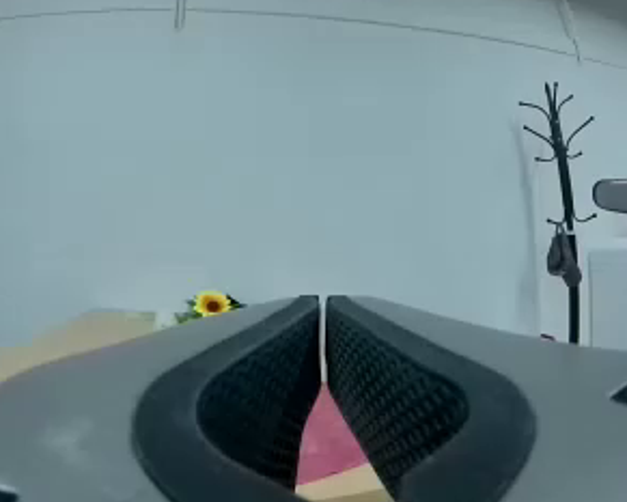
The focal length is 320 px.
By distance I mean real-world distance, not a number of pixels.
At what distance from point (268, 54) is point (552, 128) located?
151.2cm

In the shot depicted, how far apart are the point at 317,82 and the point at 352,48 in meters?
0.277

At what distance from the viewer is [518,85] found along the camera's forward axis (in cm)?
156.9

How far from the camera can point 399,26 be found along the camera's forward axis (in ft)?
4.618

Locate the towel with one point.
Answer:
[330,440]

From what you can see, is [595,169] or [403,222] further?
[595,169]

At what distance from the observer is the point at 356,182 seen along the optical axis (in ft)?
4.660

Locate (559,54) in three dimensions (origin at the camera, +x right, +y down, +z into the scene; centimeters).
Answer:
(173.1, -121.2, 163.7)

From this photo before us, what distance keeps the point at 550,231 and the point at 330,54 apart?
155.2cm

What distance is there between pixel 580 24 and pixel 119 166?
3.270 m

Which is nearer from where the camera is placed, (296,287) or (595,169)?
(296,287)

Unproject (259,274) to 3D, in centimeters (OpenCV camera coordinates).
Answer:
(-21.9, 10.1, 137.6)

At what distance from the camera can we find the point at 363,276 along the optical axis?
1460 millimetres

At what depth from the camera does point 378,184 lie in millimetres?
1440

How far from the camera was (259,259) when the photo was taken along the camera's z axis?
1372 millimetres

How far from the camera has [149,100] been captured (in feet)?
4.018

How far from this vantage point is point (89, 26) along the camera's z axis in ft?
3.685

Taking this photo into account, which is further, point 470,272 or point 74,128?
point 470,272
